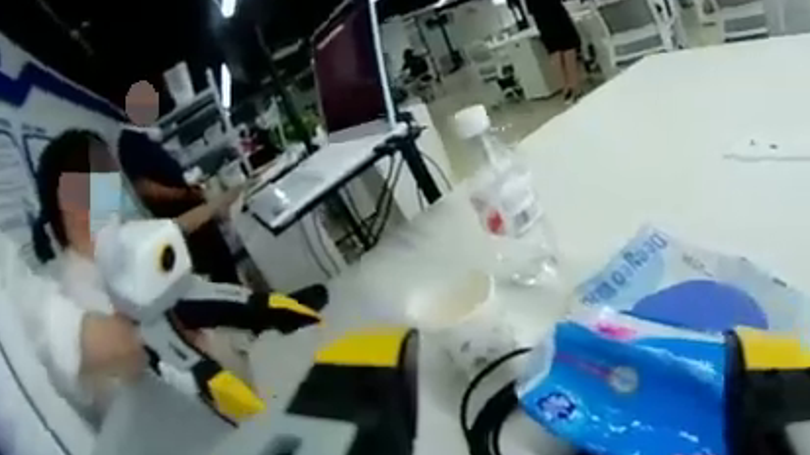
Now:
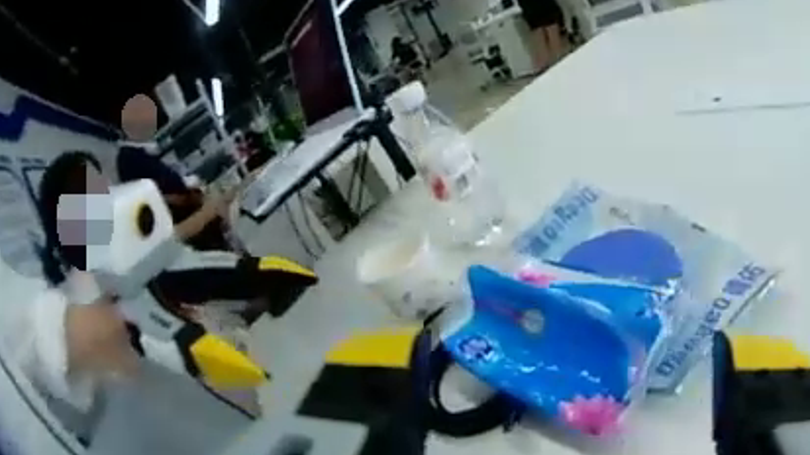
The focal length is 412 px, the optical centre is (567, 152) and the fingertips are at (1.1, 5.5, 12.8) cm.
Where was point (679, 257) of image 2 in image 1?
[763, 312]
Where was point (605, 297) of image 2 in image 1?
[701, 354]
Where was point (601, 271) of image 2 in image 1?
[681, 323]
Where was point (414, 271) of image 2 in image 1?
[477, 320]
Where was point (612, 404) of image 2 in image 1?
out of view
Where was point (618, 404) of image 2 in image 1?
out of view
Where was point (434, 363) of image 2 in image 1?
[491, 412]
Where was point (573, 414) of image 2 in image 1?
out of view
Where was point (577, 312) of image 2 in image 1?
[679, 372]
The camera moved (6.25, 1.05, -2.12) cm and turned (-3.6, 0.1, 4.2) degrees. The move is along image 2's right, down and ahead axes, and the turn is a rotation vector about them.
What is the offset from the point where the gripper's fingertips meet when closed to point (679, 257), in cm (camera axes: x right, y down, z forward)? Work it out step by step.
Match in image 1: (763, 312)
Lens distortion: too large to triangulate
Depth by eye: about 26.9 cm
Right of the camera: about 7.7 cm
Down from the camera: about 7.2 cm
From the fingertips = (right, down, depth) - fingertips = (7.7, 7.2, 26.9) - (1.1, 5.5, 12.8) = (6.6, 1.7, 14.1) cm
Would the fingertips close on that exact spot? no
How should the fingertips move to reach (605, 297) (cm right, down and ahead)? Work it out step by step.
Match in image 1: (701, 354)
Lens distortion: too large to triangulate
Depth by eye: about 23.2 cm
Right of the camera: about 2.2 cm
Down from the camera: about 8.5 cm
From the fingertips = (right, down, depth) - fingertips = (2.2, 8.5, 23.2) - (1.1, 5.5, 12.8) = (1.1, 3.0, 10.4) cm
Would the fingertips close on that exact spot? no
